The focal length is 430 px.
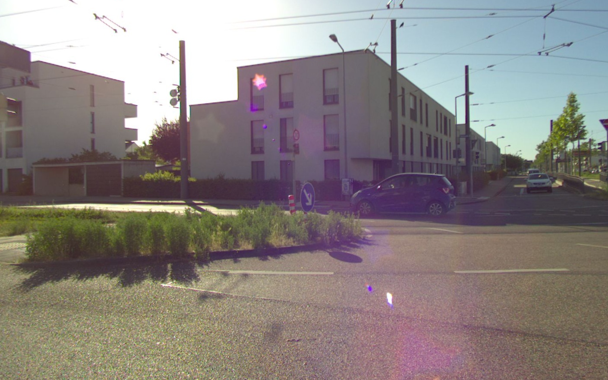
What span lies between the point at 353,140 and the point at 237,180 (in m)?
8.87

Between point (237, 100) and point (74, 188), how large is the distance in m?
18.7

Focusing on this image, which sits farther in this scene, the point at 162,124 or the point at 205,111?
the point at 162,124

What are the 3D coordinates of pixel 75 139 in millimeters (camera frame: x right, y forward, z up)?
(-23846, 44022, 5063)

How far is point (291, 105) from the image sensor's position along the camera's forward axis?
29.2 meters

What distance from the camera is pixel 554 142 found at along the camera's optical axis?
65186 mm

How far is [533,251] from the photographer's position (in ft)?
24.7

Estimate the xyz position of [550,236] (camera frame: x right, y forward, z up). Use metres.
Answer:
(5.55, 9.96, -1.01)

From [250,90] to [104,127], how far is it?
83.7 feet

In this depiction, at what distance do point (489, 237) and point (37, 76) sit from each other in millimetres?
43838

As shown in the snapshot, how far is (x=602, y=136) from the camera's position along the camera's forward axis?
26501mm

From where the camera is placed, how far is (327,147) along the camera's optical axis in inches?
1099

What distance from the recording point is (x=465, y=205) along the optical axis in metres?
13.8

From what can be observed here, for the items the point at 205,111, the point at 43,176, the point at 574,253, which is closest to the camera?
the point at 574,253

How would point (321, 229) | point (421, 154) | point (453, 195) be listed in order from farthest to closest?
point (421, 154) → point (453, 195) → point (321, 229)

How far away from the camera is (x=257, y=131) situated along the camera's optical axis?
2994 cm

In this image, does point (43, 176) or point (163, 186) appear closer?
point (163, 186)

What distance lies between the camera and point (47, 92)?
135 ft

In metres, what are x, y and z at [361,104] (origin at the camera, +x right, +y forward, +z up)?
(3.56, 26.76, 5.22)

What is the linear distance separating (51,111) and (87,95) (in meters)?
5.07

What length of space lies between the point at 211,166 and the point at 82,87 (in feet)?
76.3

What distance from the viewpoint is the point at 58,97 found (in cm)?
4218

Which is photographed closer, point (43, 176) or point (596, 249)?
point (596, 249)
